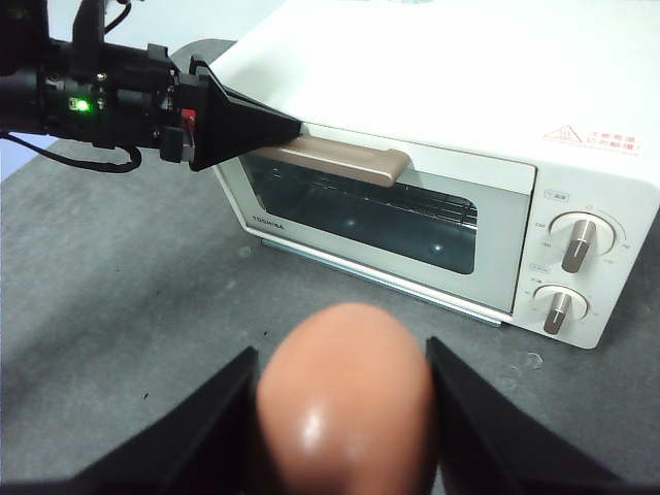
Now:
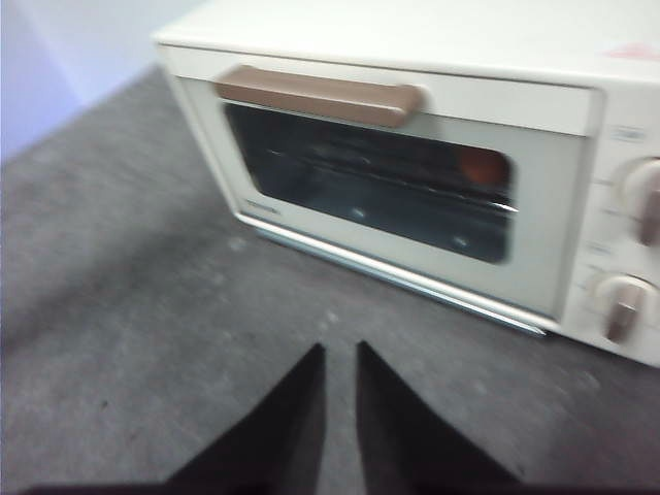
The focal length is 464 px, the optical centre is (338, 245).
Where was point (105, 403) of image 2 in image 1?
[147, 395]
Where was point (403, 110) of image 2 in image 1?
[393, 176]
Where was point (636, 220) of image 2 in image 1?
[563, 251]
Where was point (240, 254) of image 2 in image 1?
[248, 261]
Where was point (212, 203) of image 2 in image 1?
[217, 213]
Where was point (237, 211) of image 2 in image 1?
[245, 225]
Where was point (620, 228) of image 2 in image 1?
[553, 255]
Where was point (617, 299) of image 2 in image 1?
[552, 302]
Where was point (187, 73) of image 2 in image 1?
hidden
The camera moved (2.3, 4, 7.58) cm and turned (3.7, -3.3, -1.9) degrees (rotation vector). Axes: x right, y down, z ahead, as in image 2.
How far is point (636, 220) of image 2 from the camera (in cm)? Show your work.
In image 1: (563, 251)
Lens distortion: small
Corrected for the turn = (563, 251) rotated by (-3.7, 3.3, 1.9) degrees = (597, 290)
Shift in y = 290 - 220 = 70 px
Pixels from centre = 290 - 245 = 45 px
Depth = (focal length × move down - pixels from centre × move ahead) / shift = (464 × 4 - 45 × 7.58) / 70 = (1856 - 341.1) / 70 = 1514.9 / 70 = 21.6 cm
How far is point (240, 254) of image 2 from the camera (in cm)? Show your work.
In image 1: (248, 261)
Lens distortion: small
Corrected for the turn = (248, 261) rotated by (-3.7, 3.3, 1.9) degrees = (274, 288)
Shift in x = 274 - 240 = 34 px
Pixels from centre = 274 - 338 = -64 px
Depth = (focal length × move right - pixels from centre × move ahead) / shift = (464 × 2.3 - (-64) × 7.58) / 34 = (1067.2 - (-485.12)) / 34 = 1552.32 / 34 = 45.7 cm
